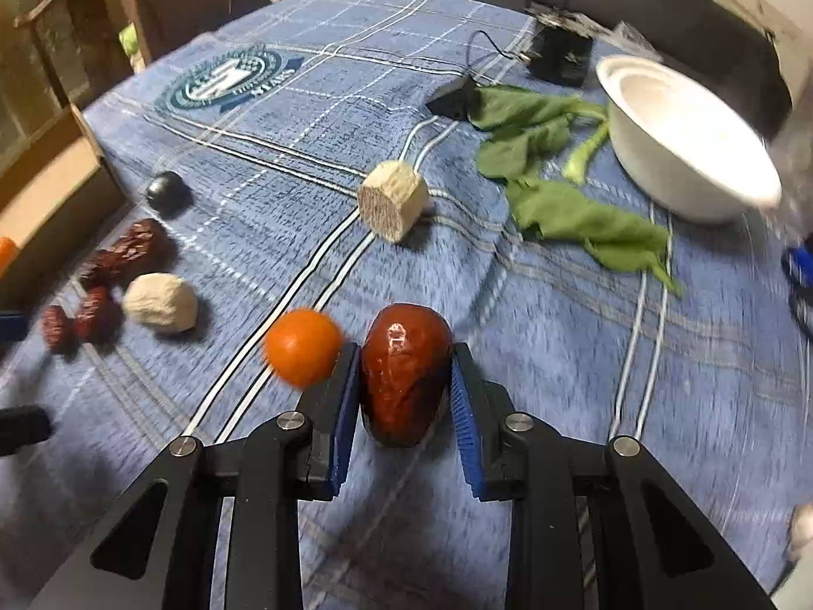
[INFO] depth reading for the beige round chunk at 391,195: 15.0 cm
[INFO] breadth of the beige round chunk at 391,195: 2.9 cm
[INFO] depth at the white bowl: 14.0 cm
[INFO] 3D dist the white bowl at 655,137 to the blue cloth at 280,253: 19.5 cm
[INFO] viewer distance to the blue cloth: 16.6 cm
